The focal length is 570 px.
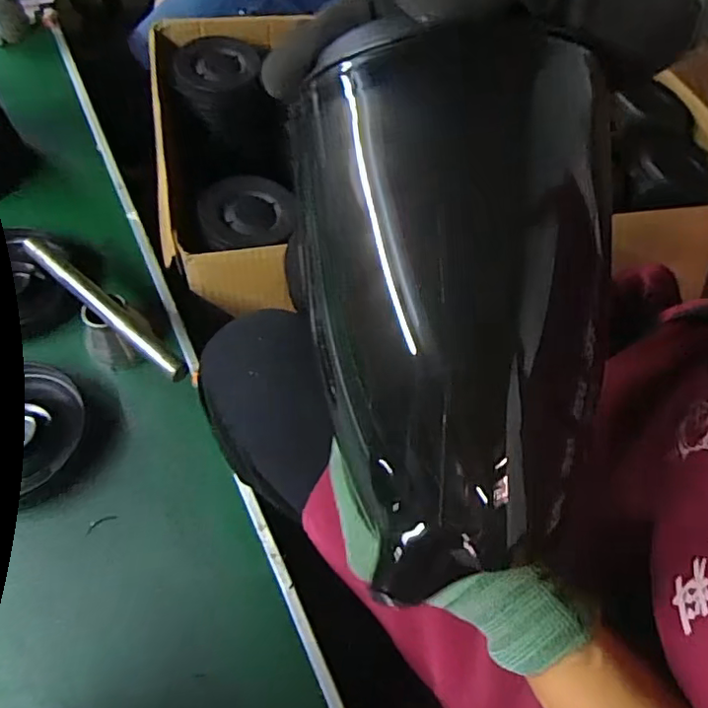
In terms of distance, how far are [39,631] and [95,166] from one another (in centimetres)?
51.0

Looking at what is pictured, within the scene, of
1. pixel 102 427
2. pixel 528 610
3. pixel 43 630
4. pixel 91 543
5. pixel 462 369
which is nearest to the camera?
pixel 528 610

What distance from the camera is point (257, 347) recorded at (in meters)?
0.474

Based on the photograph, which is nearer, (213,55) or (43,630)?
(43,630)

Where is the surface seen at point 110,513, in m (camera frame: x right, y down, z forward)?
(-0.197, 0.129, 0.464)

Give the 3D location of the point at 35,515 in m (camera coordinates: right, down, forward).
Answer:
(-0.249, 0.126, 0.449)

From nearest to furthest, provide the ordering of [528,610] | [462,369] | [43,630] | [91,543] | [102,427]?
[528,610]
[462,369]
[43,630]
[91,543]
[102,427]

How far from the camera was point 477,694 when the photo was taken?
0.407m

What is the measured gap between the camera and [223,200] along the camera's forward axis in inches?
25.46

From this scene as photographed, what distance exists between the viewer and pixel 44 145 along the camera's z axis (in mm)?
684

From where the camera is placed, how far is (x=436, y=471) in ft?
1.078

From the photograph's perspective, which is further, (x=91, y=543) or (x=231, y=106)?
(x=231, y=106)

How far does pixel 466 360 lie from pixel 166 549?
290 mm

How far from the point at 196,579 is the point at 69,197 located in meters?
0.446

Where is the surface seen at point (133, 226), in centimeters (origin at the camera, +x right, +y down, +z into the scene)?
(-23.4, -13.6, 60.9)

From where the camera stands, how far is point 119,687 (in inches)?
15.32

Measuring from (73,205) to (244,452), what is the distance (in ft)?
1.247

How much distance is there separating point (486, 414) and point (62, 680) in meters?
0.336

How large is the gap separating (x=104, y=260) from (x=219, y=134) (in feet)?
0.889

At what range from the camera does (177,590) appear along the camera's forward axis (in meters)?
0.445

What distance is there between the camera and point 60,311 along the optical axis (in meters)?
0.545

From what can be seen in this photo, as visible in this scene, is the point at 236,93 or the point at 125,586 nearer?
the point at 125,586

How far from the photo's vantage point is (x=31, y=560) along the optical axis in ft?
1.416
